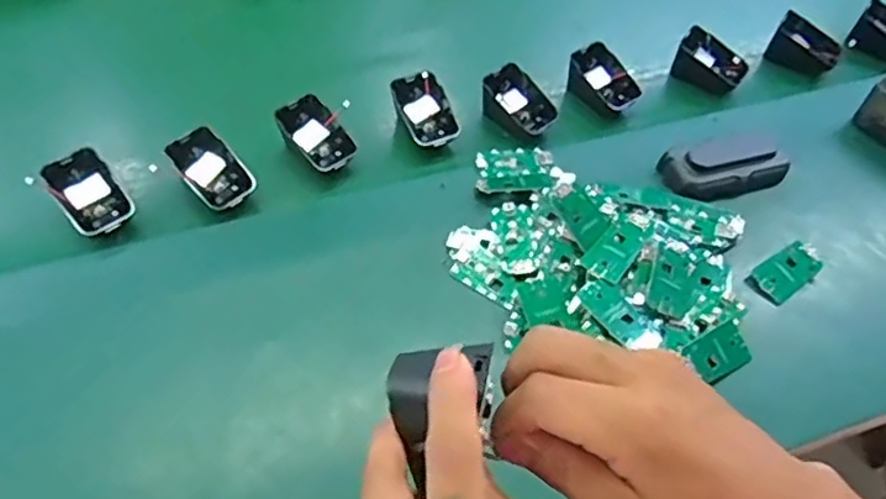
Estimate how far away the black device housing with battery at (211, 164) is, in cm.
56.3
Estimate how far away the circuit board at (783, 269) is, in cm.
54.7
